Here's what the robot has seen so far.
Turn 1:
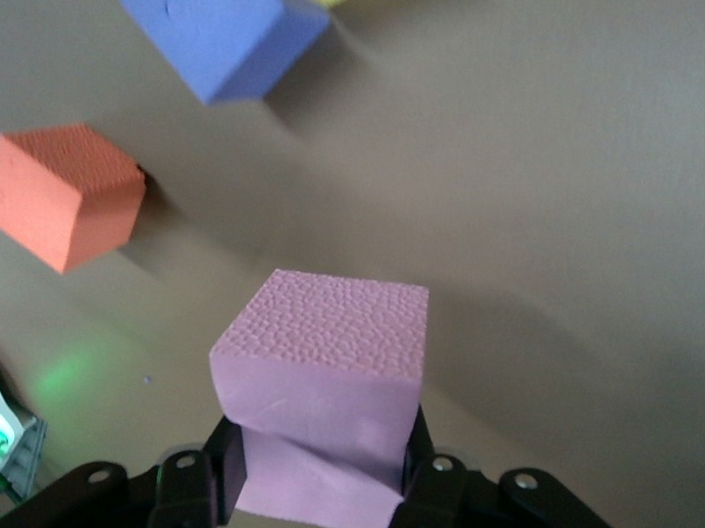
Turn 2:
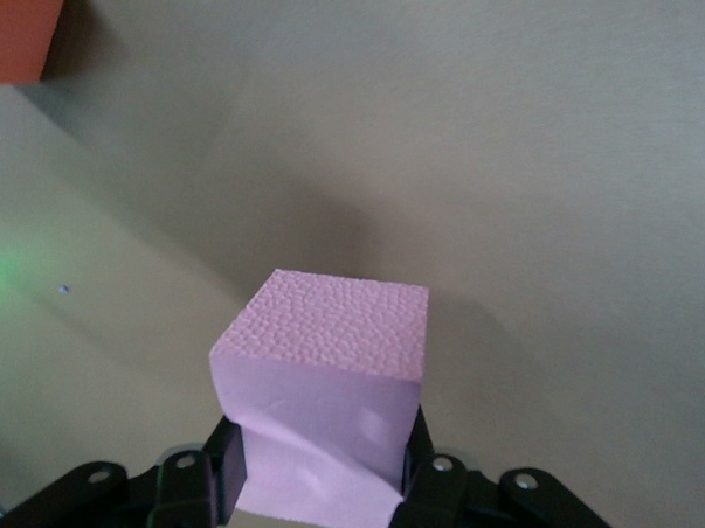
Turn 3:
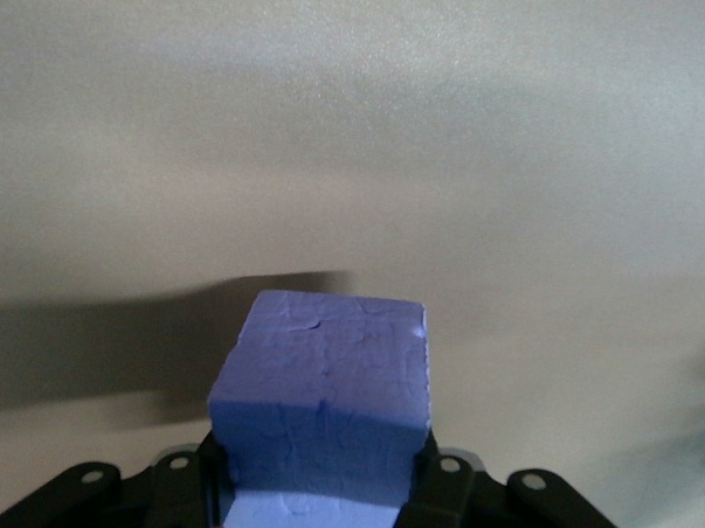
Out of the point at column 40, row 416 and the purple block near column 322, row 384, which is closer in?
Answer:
The purple block near column 322, row 384 is closer.
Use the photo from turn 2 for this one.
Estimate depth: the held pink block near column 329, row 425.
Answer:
That's 12.7 cm.
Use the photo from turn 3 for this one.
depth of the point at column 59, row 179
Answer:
The camera is 14.3 cm from the point at column 59, row 179.
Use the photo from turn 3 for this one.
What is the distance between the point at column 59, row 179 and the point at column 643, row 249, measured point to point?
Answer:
My estimate is 29.3 cm.
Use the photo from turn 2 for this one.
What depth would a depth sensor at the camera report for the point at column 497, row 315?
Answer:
21.6 cm or so.
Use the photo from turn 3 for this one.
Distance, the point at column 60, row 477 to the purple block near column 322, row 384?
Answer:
About 6.7 cm apart.
